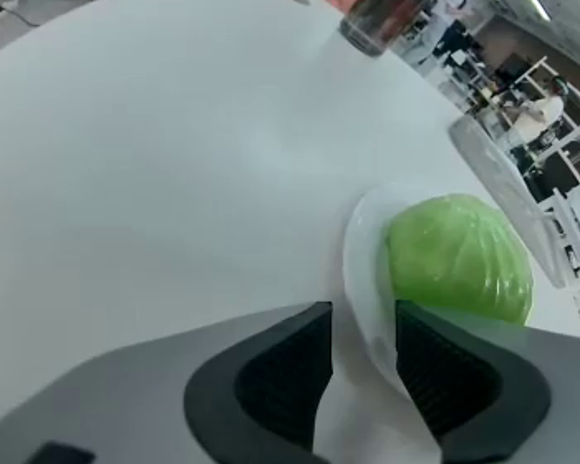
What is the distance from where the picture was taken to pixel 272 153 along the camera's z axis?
0.474 feet

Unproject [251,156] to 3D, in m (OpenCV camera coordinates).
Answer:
(-0.022, -0.040, 0.137)

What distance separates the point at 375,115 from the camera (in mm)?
221

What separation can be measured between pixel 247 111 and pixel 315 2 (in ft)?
1.068

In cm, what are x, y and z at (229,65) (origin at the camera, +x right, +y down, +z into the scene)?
(-5.0, -11.4, 15.8)

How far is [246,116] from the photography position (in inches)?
5.77

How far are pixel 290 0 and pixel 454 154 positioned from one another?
0.320 metres

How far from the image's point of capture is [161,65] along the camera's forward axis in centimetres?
13.3

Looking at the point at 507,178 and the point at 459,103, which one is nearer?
the point at 507,178

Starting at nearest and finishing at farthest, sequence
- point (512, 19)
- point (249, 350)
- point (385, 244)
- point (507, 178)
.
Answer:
point (249, 350)
point (385, 244)
point (507, 178)
point (512, 19)

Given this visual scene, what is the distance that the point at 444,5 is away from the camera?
174.6 cm

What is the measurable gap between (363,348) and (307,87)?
0.192 meters

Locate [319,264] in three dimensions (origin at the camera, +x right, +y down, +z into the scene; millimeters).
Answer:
(14, 16, 128)

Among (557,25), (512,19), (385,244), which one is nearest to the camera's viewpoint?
(385,244)

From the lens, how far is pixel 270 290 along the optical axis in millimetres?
113

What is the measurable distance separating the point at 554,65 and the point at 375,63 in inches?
231.14

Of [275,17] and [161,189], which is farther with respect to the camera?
[275,17]

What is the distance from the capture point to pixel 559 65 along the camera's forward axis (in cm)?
218.5

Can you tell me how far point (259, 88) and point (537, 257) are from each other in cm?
45.5

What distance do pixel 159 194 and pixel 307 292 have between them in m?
0.077

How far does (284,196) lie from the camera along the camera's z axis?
0.136 meters

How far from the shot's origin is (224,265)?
10.9 centimetres
